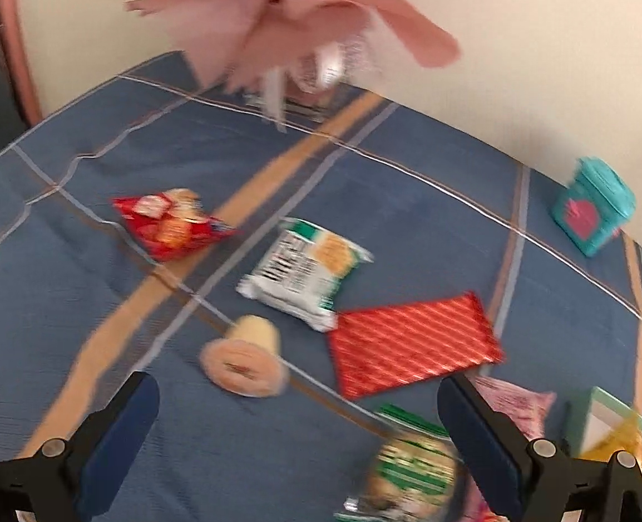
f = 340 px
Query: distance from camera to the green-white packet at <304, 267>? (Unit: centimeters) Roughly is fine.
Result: About 23 cm
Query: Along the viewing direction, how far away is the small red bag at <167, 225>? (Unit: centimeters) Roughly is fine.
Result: About 21 cm
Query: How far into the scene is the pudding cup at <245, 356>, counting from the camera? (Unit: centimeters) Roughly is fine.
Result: About 18 cm
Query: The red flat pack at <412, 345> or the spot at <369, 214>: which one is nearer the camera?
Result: The red flat pack at <412, 345>
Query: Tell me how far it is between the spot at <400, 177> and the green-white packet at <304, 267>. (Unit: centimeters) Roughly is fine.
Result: About 17 cm
